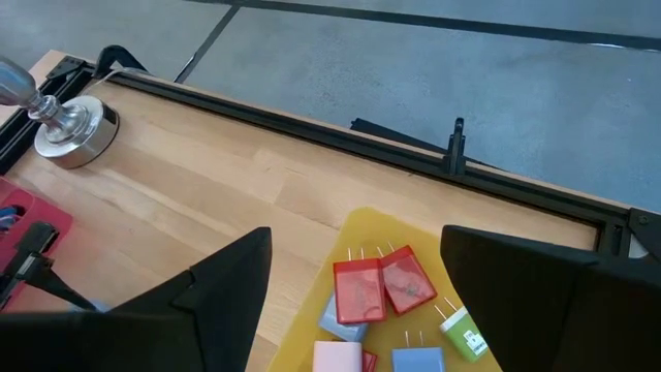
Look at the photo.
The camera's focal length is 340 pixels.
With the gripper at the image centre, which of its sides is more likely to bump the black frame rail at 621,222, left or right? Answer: right
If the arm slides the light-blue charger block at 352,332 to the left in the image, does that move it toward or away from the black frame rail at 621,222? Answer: away from
